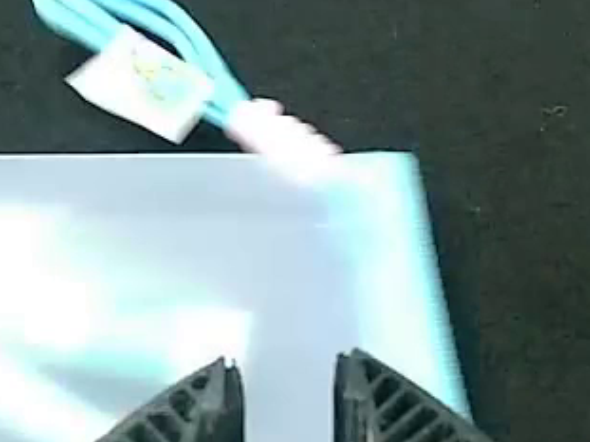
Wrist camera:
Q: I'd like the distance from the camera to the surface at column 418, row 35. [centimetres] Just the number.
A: 35
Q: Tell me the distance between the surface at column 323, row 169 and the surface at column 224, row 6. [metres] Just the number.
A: 0.09
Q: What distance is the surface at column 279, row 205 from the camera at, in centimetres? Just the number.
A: 29
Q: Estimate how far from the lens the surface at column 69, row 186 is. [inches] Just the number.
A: 12
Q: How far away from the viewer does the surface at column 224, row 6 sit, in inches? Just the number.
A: 14
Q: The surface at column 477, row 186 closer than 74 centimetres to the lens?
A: Yes.
